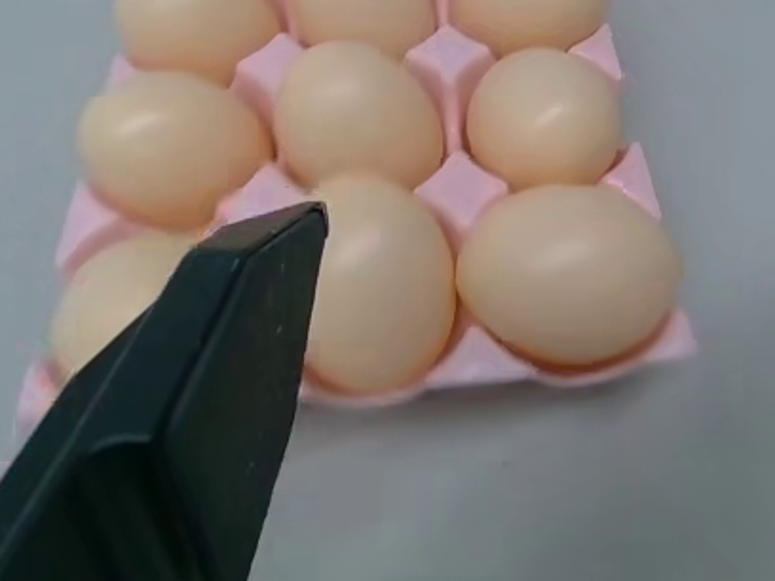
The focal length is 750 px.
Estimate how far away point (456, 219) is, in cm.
17.1
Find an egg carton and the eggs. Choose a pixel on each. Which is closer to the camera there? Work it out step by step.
Egg carton: pixel (458, 196), depth ~ 17.4 cm
Eggs: pixel (567, 272), depth ~ 15.0 cm
Depths: 15.0 < 17.4
Closer: eggs
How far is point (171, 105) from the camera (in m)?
0.172
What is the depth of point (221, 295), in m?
0.070
